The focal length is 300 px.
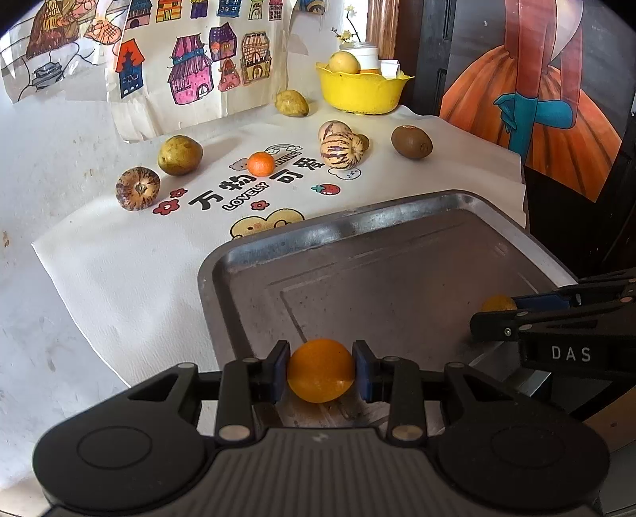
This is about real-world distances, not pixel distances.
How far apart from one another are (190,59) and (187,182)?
0.21m

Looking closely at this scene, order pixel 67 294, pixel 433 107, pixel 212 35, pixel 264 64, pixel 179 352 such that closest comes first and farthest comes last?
pixel 179 352, pixel 67 294, pixel 212 35, pixel 264 64, pixel 433 107

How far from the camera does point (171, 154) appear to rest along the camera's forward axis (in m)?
0.30

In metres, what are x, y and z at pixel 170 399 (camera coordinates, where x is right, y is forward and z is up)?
(-0.042, 0.069, -0.034)

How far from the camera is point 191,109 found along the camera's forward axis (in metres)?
0.37

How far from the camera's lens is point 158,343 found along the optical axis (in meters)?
0.17

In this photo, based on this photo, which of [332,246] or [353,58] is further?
[353,58]

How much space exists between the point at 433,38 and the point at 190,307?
0.95 meters

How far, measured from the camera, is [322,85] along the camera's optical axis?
54.2 cm

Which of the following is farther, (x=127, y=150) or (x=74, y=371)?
(x=127, y=150)

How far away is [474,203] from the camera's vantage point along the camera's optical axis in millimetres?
299

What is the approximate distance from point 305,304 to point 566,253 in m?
1.07

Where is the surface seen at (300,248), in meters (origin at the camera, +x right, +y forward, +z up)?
(-0.017, 0.242, 0.023)

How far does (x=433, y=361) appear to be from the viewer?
0.578 ft

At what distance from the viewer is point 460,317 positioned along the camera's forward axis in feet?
0.66

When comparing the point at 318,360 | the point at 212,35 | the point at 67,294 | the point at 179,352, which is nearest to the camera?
the point at 318,360

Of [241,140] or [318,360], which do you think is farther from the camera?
[241,140]

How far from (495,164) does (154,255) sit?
0.55 metres

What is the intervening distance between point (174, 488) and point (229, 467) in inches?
0.49

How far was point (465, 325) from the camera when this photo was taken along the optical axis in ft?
0.64

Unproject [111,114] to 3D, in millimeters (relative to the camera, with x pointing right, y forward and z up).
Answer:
(-276, 272, 214)

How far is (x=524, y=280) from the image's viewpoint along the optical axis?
0.743ft

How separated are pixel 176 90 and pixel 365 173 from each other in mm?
308
